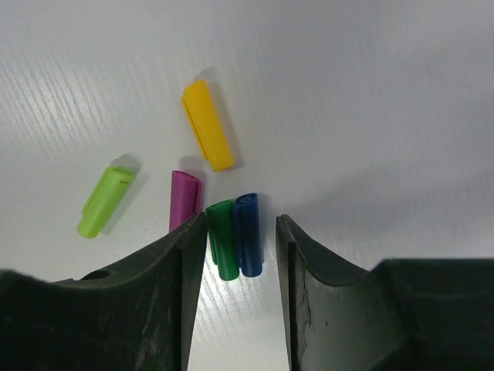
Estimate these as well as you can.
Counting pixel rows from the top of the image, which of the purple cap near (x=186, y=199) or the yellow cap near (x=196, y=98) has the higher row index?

The purple cap

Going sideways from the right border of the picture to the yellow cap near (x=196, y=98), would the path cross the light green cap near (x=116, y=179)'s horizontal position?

No

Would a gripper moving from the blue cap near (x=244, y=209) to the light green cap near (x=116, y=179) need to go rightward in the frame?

No

